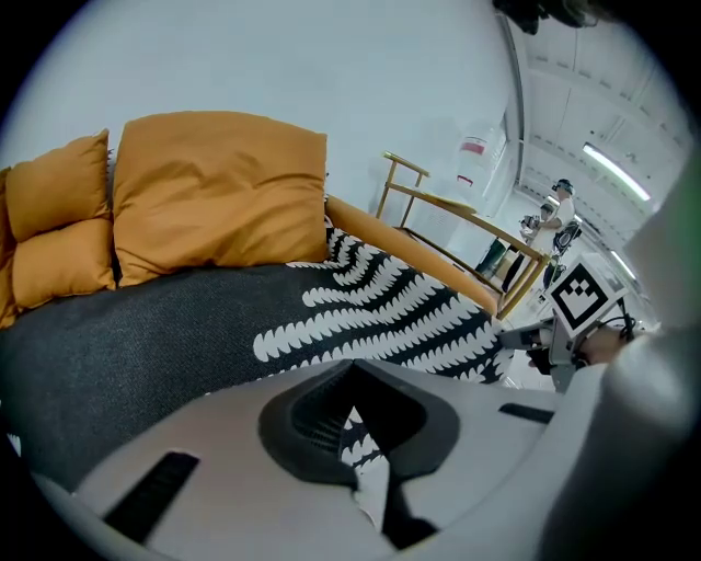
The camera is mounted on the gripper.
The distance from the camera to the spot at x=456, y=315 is 9.7 inches.
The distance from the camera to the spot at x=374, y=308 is 13.1 inches.
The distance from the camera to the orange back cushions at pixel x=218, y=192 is 9.9 inches.
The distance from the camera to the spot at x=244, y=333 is 8.7 inches.
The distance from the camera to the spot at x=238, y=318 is 9.2 inches.
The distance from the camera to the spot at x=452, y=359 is 9.7 inches.
